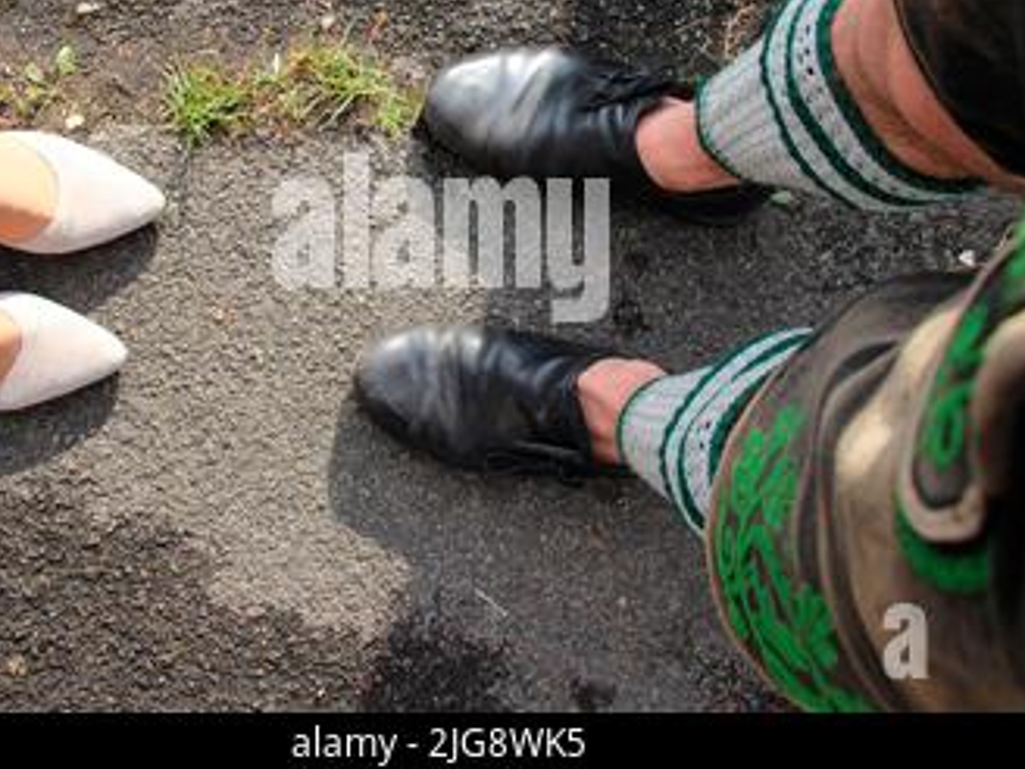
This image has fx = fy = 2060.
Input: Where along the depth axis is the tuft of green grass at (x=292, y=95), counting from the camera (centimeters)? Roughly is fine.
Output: 165
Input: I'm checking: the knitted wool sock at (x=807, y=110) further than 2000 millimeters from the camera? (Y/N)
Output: N
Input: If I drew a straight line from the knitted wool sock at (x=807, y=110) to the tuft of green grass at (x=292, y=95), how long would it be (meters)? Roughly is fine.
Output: 0.48
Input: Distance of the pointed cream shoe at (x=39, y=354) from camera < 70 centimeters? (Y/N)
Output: N
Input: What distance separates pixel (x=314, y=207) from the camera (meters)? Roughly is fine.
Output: 1.65
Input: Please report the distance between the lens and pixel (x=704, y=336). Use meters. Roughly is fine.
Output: 1.63
